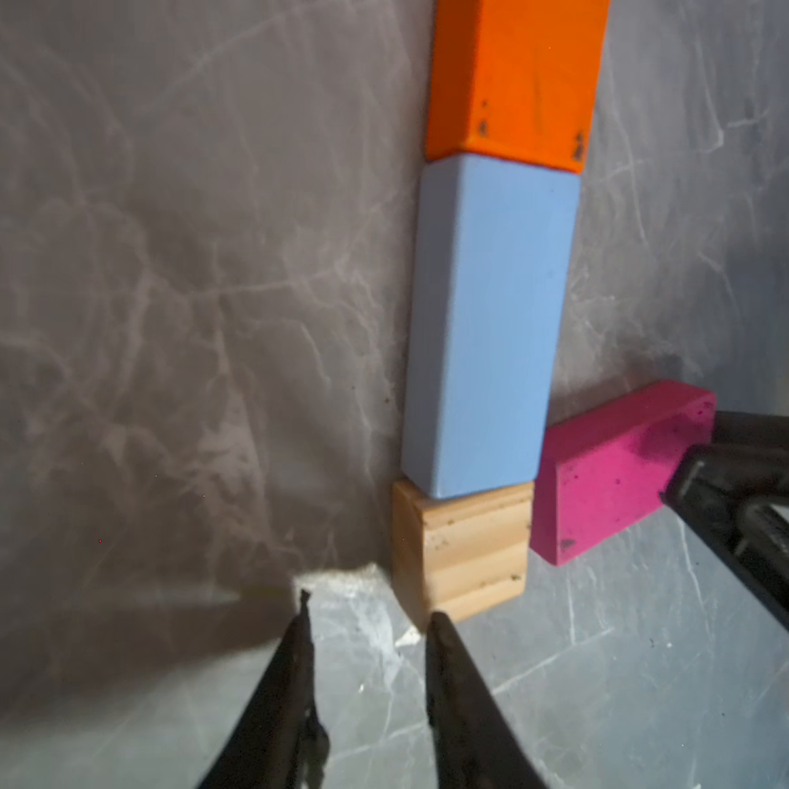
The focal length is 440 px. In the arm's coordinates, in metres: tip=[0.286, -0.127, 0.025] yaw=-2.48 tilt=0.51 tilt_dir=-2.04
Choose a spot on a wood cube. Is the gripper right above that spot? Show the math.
Wood cube: pixel (463, 546)
Where the gripper would land: (351, 602)
Gap right in the image ≈ 0.020 m
Gap up in the image ≈ 0.017 m
Image right, in the arm's axes = (cos(yaw), sin(yaw)) = (cos(-2.48), sin(-2.48)) = (-0.789, -0.614)
Image up, in the arm's axes = (-sin(yaw), cos(yaw)) = (0.614, -0.789)
Move = gap right * image right + gap up * image up = 0.020 * (-0.789, -0.614) + 0.017 * (0.614, -0.789) = (-0.005, -0.026) m
Goal = tip + move = (0.286, -0.127) + (-0.005, -0.026) = (0.281, -0.153) m
Distance to move = sqrt((-0.005)^2 + (-0.026)^2) = 0.026 m
Lined up (within 0.02 m)? 0.026 >= 0.02, so no
